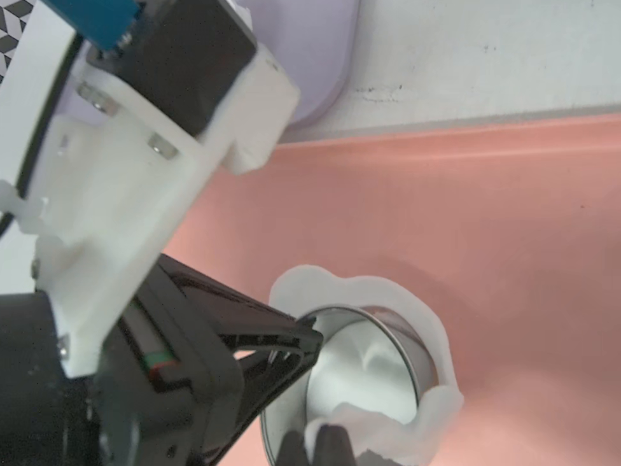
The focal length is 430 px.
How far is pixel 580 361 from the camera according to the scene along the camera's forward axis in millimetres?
164

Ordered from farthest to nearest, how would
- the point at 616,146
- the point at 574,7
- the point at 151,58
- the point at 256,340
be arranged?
the point at 574,7
the point at 616,146
the point at 256,340
the point at 151,58

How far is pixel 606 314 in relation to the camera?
0.536ft

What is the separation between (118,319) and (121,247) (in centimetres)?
2.1

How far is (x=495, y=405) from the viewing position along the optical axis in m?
0.172

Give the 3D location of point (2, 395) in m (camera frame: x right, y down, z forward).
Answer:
(-0.071, 0.035, 0.096)

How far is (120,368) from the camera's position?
0.321 feet

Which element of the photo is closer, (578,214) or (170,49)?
(170,49)

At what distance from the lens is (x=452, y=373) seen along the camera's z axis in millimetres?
177

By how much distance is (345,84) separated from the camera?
9.36 inches

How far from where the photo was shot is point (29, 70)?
17.88 inches

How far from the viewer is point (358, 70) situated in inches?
9.29

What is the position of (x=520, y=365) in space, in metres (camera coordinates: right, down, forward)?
(0.077, 0.045, 0.171)

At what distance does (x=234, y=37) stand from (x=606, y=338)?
15.7cm

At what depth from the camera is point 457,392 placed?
6.82 inches

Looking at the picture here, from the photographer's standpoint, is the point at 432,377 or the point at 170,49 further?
the point at 432,377

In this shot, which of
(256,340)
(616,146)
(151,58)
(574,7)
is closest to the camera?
(151,58)

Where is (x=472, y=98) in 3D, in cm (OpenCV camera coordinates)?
(7.5, -5.9, 20.4)

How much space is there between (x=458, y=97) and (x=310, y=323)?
12.2 cm

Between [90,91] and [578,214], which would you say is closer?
[90,91]

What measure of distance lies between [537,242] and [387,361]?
74 millimetres

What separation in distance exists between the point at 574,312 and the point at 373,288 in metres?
0.074

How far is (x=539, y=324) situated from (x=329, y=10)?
193 millimetres
